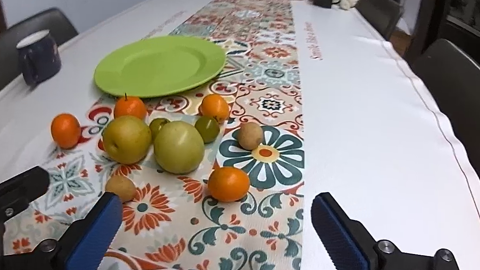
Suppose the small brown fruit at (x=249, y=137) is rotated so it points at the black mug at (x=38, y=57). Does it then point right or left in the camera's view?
left
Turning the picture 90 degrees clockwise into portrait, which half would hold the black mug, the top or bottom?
top
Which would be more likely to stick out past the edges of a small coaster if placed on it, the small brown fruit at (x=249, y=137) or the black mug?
the black mug
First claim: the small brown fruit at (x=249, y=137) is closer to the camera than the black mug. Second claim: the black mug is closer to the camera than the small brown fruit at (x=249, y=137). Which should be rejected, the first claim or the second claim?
the second claim
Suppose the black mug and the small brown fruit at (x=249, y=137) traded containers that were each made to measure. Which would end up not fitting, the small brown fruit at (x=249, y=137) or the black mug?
the black mug
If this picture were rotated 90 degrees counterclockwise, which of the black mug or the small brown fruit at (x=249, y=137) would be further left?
the black mug
